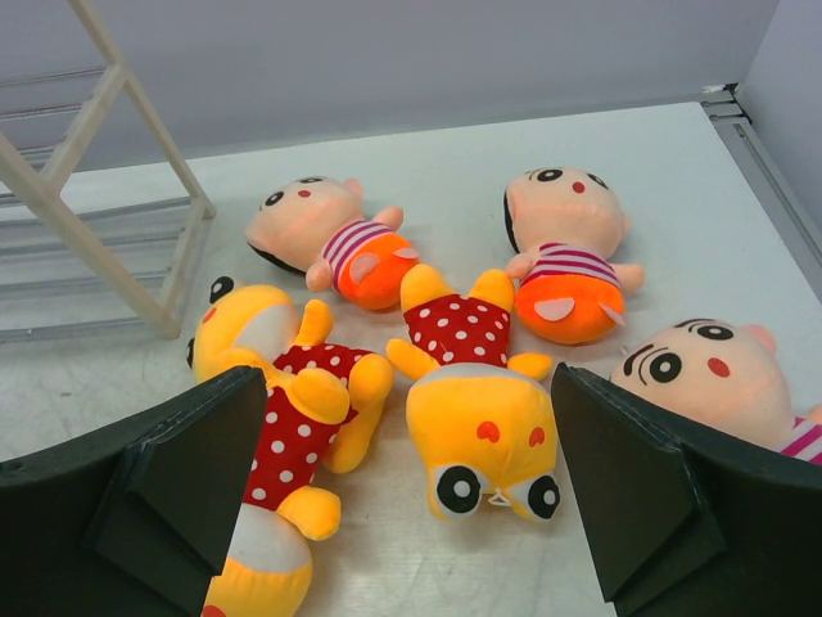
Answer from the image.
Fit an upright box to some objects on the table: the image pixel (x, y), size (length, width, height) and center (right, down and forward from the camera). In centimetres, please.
- plush boy doll: [564, 225], [14.8, 10.9, 9.2], [14.1, -3.9, 44.4] cm

